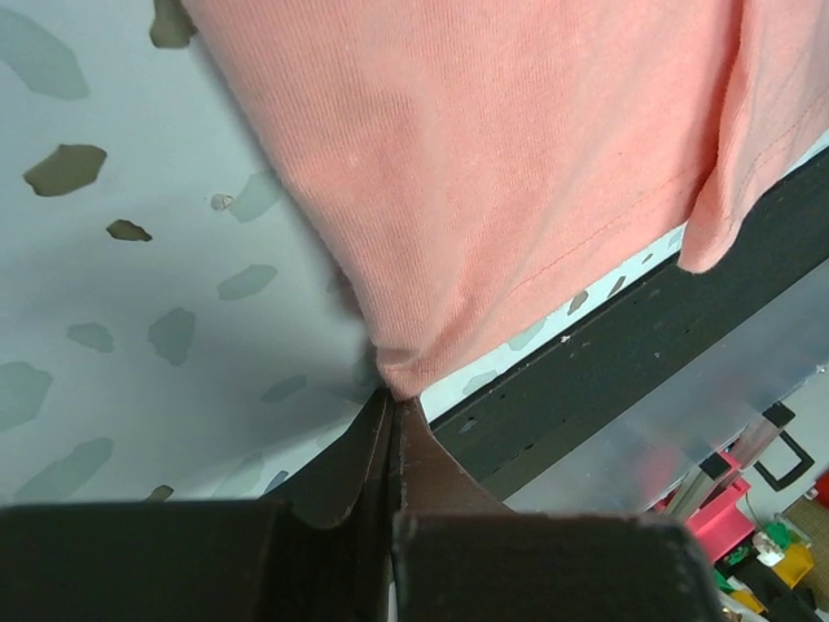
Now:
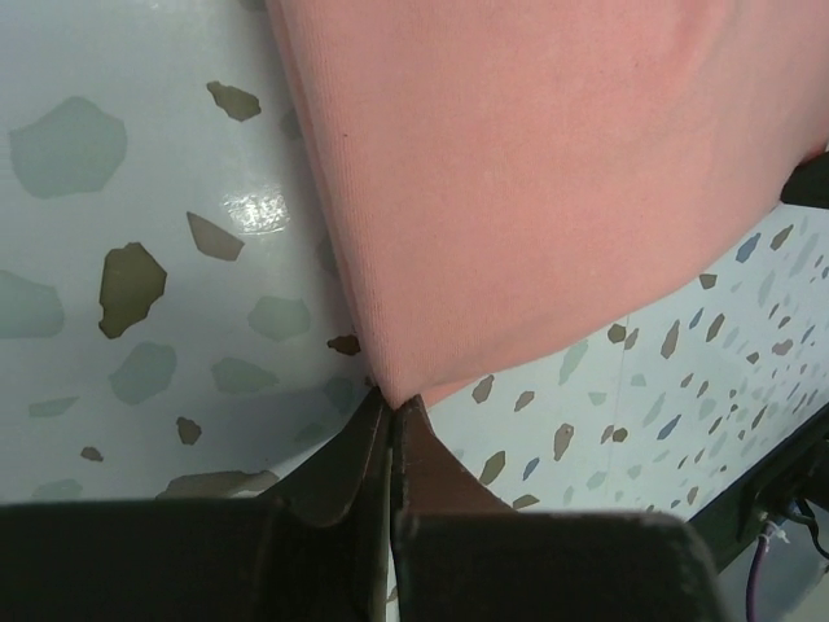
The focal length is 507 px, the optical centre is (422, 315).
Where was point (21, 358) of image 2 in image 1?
out of view
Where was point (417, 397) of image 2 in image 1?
on the gripper
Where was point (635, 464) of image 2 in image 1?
out of view
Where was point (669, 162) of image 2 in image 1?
out of view
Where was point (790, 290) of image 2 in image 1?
out of view
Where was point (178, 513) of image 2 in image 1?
on the gripper
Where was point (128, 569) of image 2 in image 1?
on the gripper
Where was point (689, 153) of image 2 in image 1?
out of view
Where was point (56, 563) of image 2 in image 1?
on the gripper
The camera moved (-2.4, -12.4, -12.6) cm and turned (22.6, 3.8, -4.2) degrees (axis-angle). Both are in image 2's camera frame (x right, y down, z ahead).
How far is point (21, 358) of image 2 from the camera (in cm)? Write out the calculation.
Same point in image 1: out of view, so can't triangulate
Depth ≈ 9.7 cm
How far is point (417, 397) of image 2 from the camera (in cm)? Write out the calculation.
Same point in image 1: it moves with the camera, so can't triangulate
Depth ≈ 13.3 cm
